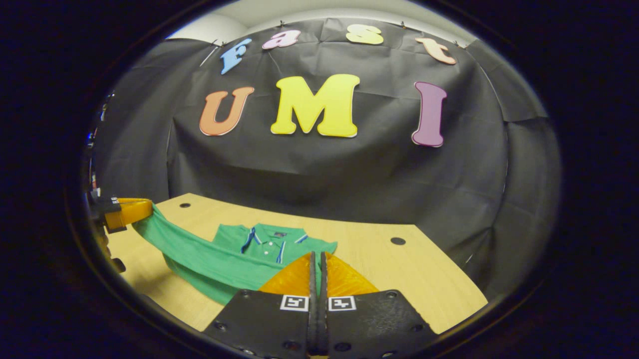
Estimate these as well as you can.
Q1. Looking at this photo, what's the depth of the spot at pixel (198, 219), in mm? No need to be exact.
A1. 447 mm.

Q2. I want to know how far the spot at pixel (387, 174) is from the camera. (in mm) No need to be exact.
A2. 580 mm.

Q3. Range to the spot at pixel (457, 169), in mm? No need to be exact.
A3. 483 mm.

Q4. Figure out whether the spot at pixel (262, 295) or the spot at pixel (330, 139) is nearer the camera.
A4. The spot at pixel (262, 295).

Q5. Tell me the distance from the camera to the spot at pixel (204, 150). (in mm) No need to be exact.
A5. 643 mm.

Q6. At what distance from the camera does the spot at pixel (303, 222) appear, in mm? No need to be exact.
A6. 573 mm.

